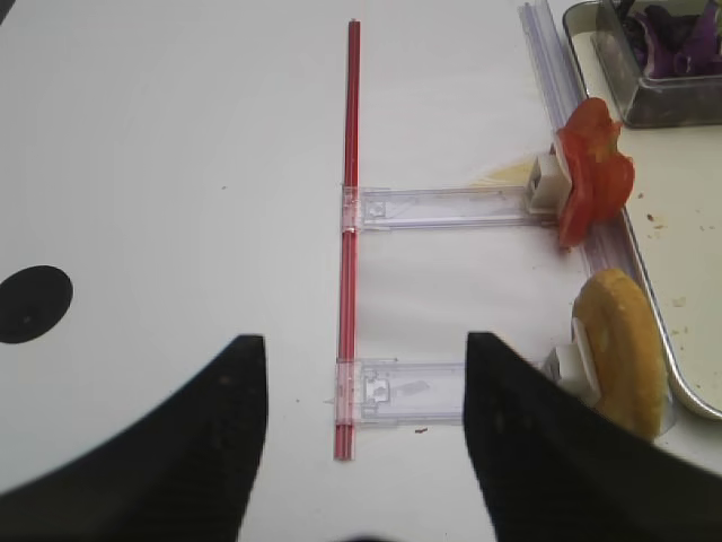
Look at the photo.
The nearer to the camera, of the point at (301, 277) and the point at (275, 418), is the point at (275, 418).
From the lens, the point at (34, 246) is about 41 cm away.
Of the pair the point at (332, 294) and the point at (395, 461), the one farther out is the point at (332, 294).
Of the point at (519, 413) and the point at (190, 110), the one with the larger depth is the point at (190, 110).
